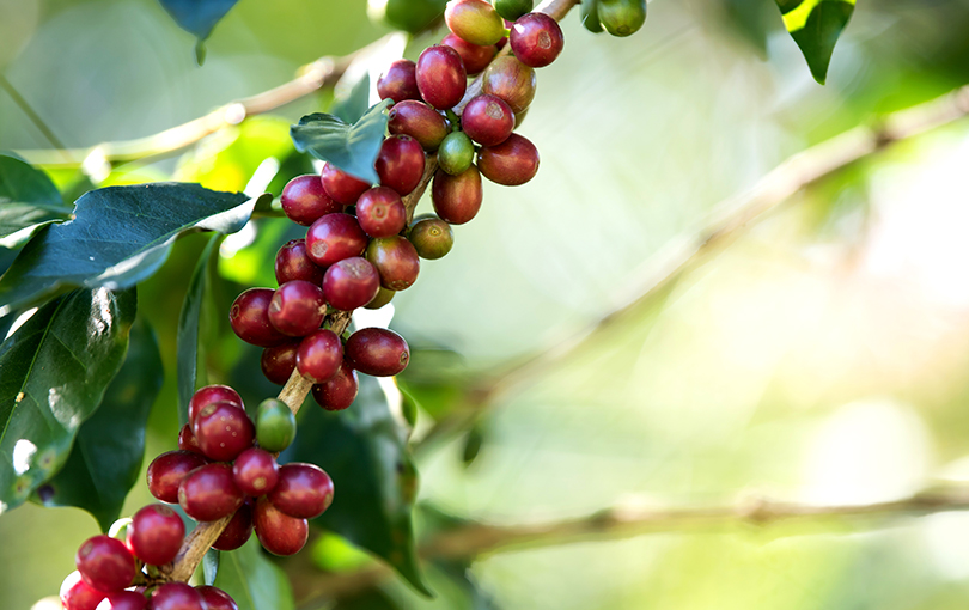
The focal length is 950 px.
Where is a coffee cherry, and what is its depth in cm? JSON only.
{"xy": [302, 490], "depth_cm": 21.7}
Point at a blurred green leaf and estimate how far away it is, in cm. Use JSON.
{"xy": [113, 438], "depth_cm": 29.8}
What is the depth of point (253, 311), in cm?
23.5
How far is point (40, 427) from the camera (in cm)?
24.4
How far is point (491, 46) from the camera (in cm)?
26.3
